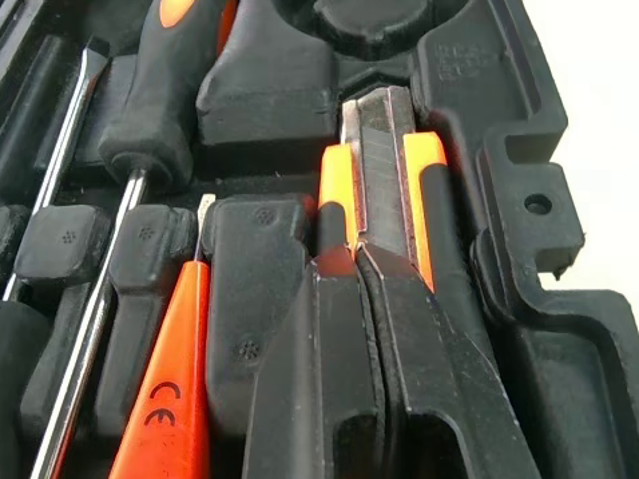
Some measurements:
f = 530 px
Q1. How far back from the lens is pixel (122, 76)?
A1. About 15 cm.

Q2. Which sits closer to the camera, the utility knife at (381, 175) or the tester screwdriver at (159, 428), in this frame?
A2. The tester screwdriver.

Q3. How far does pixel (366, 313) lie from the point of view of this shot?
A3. About 8 cm.

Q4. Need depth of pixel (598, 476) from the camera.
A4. About 8 cm.

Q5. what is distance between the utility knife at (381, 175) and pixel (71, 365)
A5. About 7 cm.

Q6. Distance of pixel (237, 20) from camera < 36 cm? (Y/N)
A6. Y.

